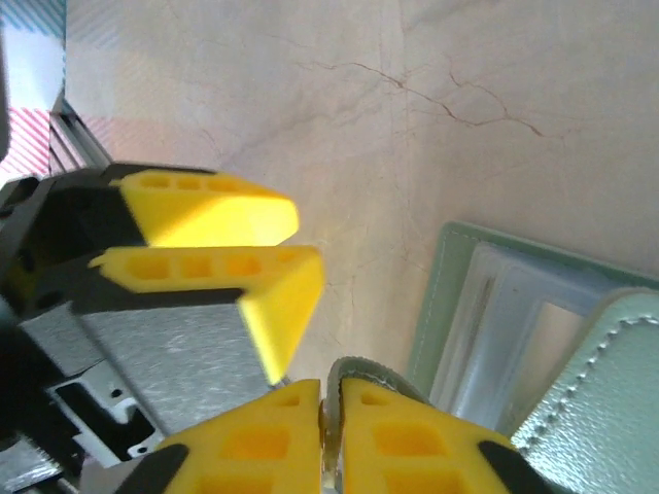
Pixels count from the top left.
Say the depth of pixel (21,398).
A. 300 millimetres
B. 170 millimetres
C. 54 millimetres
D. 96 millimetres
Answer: D
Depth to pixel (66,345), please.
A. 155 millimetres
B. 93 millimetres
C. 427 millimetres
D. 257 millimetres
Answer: B
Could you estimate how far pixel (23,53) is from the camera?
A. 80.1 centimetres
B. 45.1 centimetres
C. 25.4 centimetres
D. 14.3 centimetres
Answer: B
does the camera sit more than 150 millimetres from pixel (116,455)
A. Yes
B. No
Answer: B
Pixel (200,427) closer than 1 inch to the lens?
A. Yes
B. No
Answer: B
